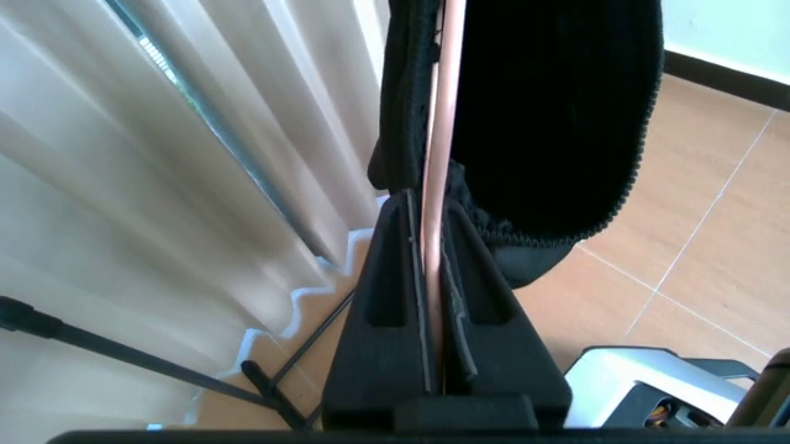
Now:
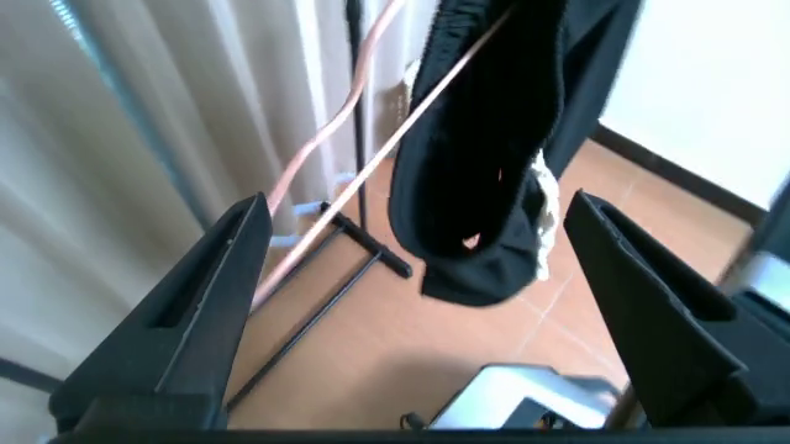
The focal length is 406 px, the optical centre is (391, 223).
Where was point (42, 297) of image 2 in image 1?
[170, 299]
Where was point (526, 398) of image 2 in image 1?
[640, 383]
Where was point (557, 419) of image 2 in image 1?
[679, 406]
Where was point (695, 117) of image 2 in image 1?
out of view
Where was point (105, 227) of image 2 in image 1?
[210, 235]
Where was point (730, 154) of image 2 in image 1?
out of view
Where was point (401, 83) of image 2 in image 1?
hidden
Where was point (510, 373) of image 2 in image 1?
[619, 356]
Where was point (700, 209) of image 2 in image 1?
out of view
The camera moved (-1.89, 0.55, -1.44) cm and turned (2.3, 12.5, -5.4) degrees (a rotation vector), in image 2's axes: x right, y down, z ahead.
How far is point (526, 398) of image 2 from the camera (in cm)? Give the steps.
Same point in image 1: (640, 383)
Lens distortion: small
With the camera's turn undone = (640, 383) rotated by (-2.3, -12.5, 5.4) degrees = (519, 403)
Disparity in x = 519 − 526 = -7 px, too small to triangulate
Depth ≈ 87.6 cm
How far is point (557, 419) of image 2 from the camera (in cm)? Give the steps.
Same point in image 1: (679, 406)
Lens distortion: small
With the camera's turn undone = (679, 406) rotated by (-2.3, -12.5, 5.4) degrees = (550, 424)
Disparity in x = 550 − 557 = -7 px, too small to triangulate
Depth ≈ 87.7 cm
